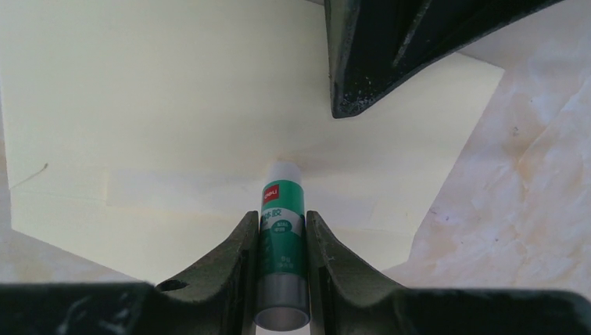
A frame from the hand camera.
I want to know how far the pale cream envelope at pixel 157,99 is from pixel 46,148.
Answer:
5.3 cm
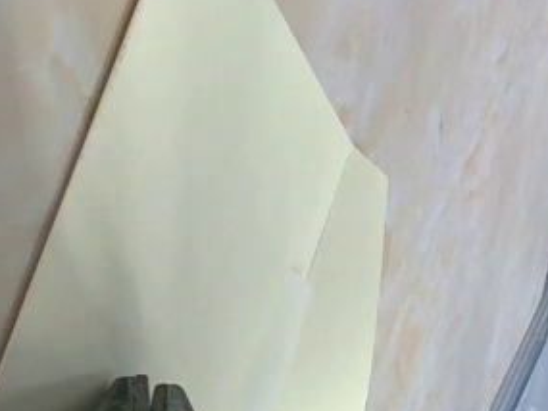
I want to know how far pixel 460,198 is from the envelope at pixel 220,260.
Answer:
21.4 cm
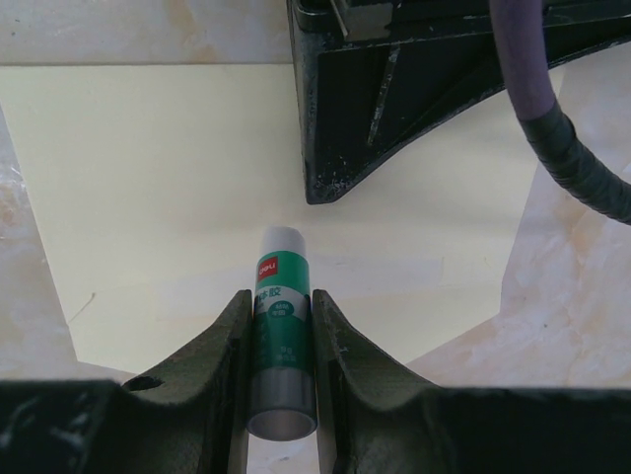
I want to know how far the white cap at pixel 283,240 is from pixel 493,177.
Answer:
11.0 cm
